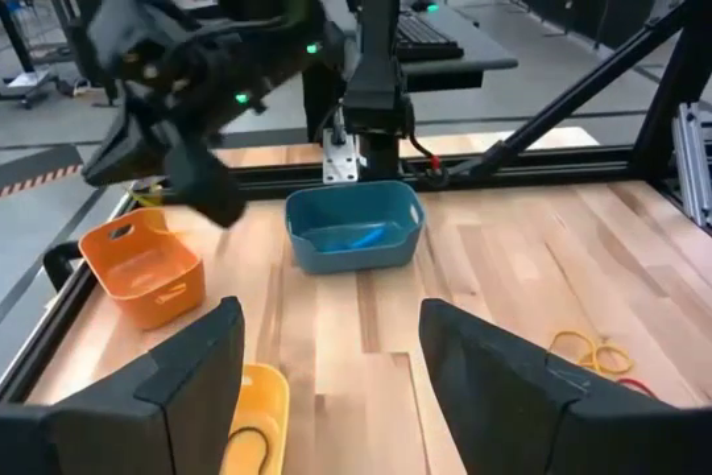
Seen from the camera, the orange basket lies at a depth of 529 mm.
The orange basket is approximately 104 mm in width.
